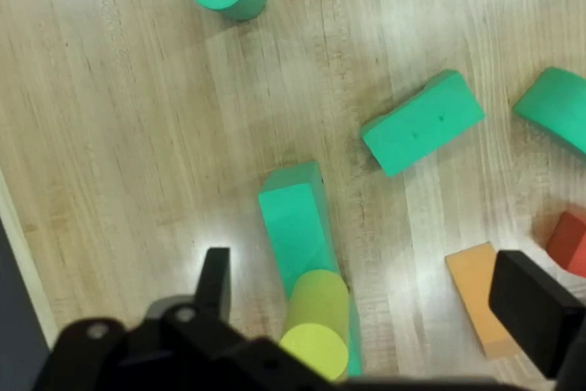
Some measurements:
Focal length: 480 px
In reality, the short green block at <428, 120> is 1.5 inches wide.
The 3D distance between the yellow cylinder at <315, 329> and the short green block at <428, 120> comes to 6.5 inches.
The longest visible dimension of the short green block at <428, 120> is 2.9 inches.
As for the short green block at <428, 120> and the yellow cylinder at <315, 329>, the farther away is the short green block.
